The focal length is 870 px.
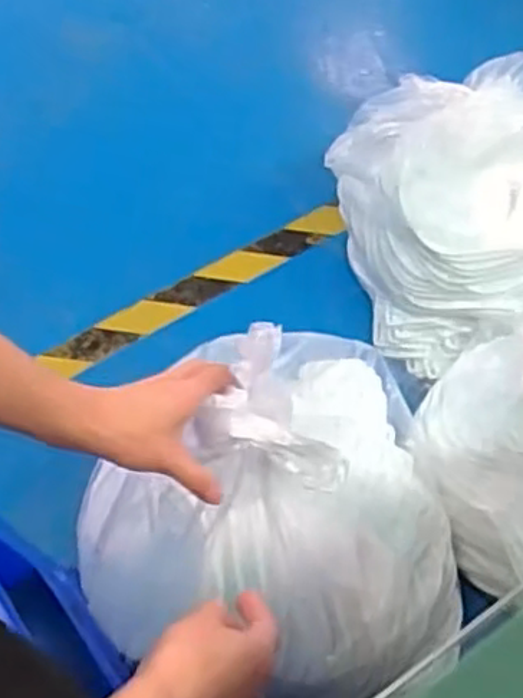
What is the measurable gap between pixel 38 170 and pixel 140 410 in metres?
0.935

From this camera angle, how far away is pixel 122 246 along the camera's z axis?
1.353m

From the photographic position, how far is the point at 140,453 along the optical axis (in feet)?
1.860

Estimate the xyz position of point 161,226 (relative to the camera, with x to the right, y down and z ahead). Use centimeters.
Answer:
(-15.5, -19.2, 135.9)

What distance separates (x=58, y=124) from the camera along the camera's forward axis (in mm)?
1422

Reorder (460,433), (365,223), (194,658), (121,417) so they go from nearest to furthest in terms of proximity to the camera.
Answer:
(194,658)
(121,417)
(460,433)
(365,223)

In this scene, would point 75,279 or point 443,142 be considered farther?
point 75,279

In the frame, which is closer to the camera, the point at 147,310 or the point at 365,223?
the point at 365,223

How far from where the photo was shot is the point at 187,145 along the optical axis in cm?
138.1

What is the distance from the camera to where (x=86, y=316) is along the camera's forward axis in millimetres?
1319

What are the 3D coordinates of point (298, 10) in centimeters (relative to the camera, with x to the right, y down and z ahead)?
(6.6, -61.9, 155.3)

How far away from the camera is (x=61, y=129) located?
55.83 inches

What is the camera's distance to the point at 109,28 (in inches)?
58.36

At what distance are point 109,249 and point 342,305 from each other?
0.390 metres

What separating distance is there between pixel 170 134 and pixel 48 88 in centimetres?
22.9

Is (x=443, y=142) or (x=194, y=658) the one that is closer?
(x=194, y=658)

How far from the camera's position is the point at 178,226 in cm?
135.6

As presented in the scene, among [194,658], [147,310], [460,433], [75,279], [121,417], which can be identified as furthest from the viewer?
[75,279]

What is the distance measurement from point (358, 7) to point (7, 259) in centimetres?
76.5

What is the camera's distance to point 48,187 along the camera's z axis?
1385 millimetres

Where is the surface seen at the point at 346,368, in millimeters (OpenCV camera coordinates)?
(92, 20, 937)

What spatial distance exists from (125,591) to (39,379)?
39.2 centimetres

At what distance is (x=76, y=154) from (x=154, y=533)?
80.5 cm
